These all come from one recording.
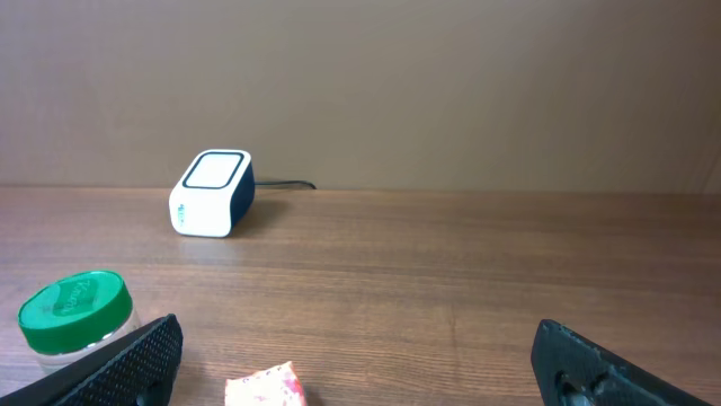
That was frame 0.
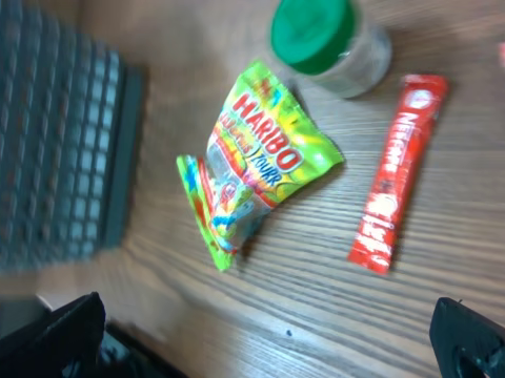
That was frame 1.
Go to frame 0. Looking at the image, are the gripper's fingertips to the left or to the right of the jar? right
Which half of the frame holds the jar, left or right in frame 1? right
